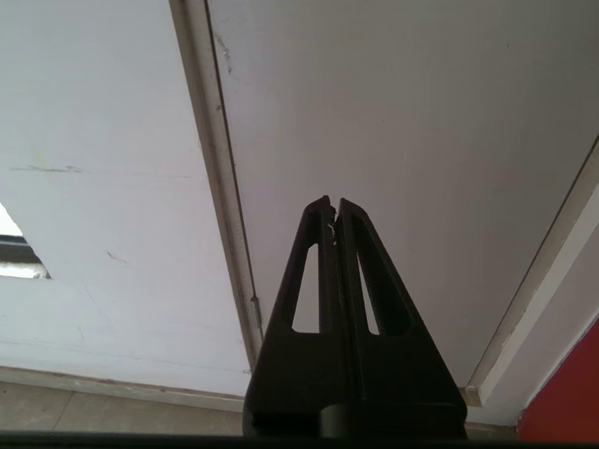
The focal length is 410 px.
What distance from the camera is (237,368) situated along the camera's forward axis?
1017 mm

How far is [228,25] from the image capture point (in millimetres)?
501

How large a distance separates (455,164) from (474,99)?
100 millimetres

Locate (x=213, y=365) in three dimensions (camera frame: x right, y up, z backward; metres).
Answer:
(-0.215, -0.356, -1.023)

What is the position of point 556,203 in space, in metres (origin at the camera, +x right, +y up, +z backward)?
(0.387, 0.031, -0.607)

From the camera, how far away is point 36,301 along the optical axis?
93.3 centimetres

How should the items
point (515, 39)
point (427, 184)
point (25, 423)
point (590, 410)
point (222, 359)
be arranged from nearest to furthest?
point (515, 39) → point (427, 184) → point (590, 410) → point (222, 359) → point (25, 423)

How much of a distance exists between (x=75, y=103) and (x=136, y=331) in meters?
0.583

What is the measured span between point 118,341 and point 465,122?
92.1 cm

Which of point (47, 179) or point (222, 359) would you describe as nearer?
point (47, 179)

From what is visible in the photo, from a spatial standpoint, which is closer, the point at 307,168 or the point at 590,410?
the point at 307,168

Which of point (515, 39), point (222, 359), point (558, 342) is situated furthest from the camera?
point (222, 359)

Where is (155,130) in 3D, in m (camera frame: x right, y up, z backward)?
(-0.201, 0.132, -0.577)

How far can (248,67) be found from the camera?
532 mm

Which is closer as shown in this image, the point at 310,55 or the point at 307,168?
the point at 310,55

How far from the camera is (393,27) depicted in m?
0.476

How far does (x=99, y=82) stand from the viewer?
539 millimetres

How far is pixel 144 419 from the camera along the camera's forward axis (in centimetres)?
117.0

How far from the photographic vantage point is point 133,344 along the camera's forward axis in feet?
3.306

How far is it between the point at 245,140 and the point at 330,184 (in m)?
0.147

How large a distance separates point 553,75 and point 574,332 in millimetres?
496

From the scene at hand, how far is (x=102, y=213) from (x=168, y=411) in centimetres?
74.2

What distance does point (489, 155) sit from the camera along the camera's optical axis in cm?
56.9
